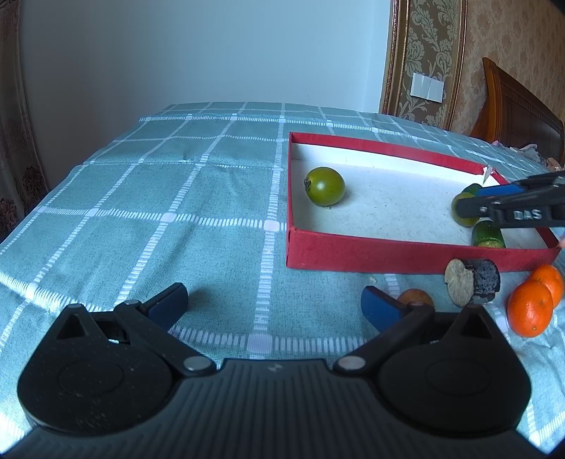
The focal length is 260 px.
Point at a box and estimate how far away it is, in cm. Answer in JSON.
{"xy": [391, 222], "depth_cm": 22.1}
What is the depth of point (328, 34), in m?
0.674
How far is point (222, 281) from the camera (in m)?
0.167
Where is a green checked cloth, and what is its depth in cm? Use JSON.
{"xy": [183, 200], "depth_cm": 24.0}
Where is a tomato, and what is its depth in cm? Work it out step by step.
Position in the image: (324, 185)
Opposite edges: (317, 167), (332, 204)
Size in pixels = √((332 − 317)² + (204 − 167)²) = 40 px
True size ≈ 3.5 cm
Depth = focal length × true size / size in pixels = 260 × 3.5 / 40 = 22.8 cm
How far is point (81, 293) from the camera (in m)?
0.141
